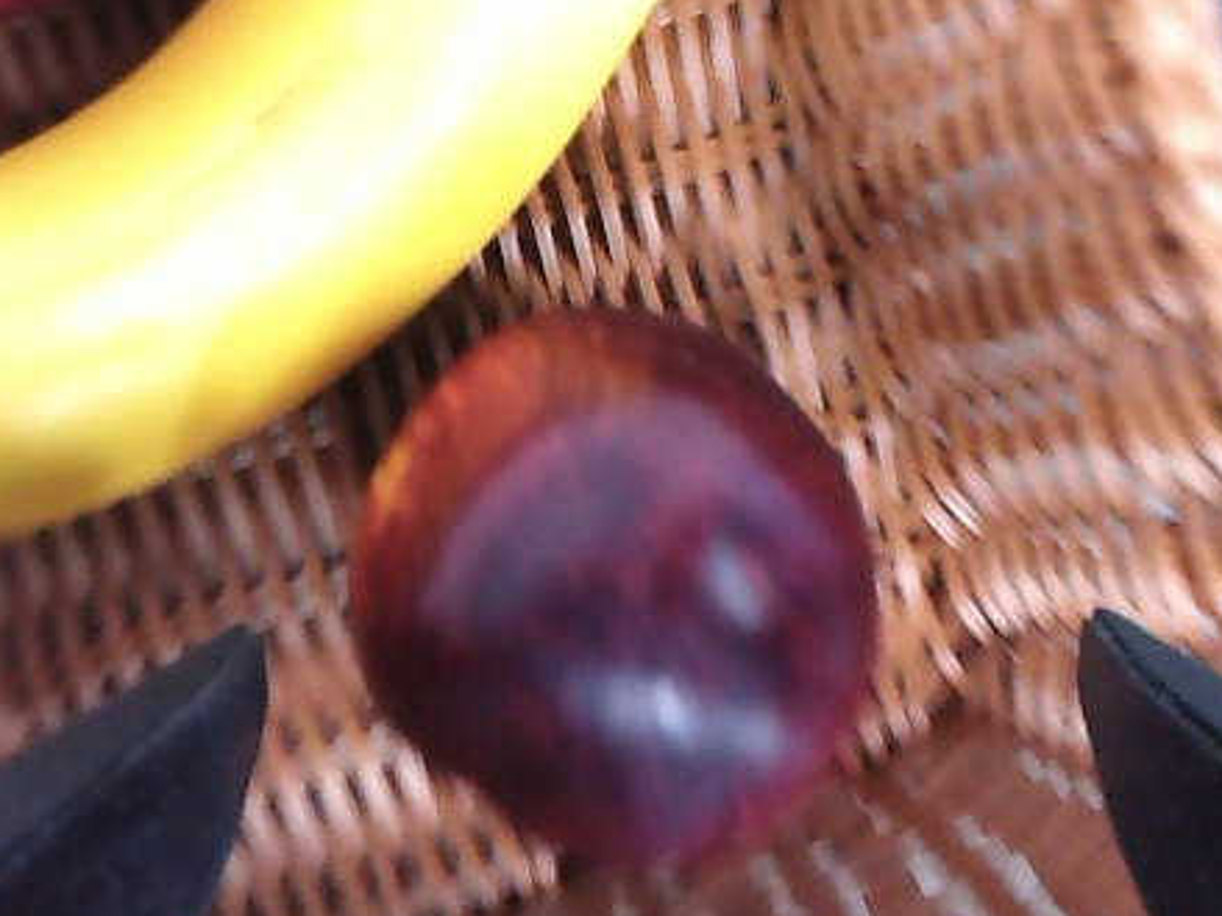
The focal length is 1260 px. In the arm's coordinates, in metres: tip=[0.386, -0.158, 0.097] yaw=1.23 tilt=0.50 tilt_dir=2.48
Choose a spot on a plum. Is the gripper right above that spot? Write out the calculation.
Plum: at (616, 586)
Spot straight below the gripper: (687, 653)
Offset right in the image ≈ -0.006 m
Offset up in the image ≈ 0.006 m
Image right, in the arm's axes = (cos(yaw), sin(yaw)) = (cos(1.23), sin(1.23)) = (0.334, 0.942)
Image up, in the arm's axes = (-sin(yaw), cos(yaw)) = (-0.942, 0.334)
Move = offset right × image right + offset up × image up = -0.006 × (0.334, 0.942) + 0.006 × (-0.942, 0.334) = (-0.008, -0.004) m
Goal = tip + move = (0.386, -0.158) + (-0.008, -0.004) = (0.378, -0.162) m
Length of the move = √((-0.008)² + (-0.004)²) = 0.009 m
Lined up (within 0.02 m)? 0.009 < 0.02, so yes
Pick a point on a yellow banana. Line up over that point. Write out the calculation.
Yellow banana: at (296, 154)
Spot straight below the gripper: (687, 653)
Offset right in the image ≈ -0.040 m
Offset up in the image ≈ 0.052 m
Image right, in the arm's axes = (cos(yaw), sin(yaw)) = (cos(1.23), sin(1.23)) = (0.334, 0.942)
Image up, in the arm's axes = (-sin(yaw), cos(yaw)) = (-0.942, 0.334)
Move = offset right × image right + offset up × image up = -0.040 × (0.334, 0.942) + 0.052 × (-0.942, 0.334) = (-0.062, -0.020) m
Goal = tip + move = (0.386, -0.158) + (-0.062, -0.020) = (0.324, -0.178) m
Length of the move = √((-0.062)² + (-0.020)²) = 0.065 m
Lined up before moving (within 0.02 m)? 0.065 ≥ 0.02, so no
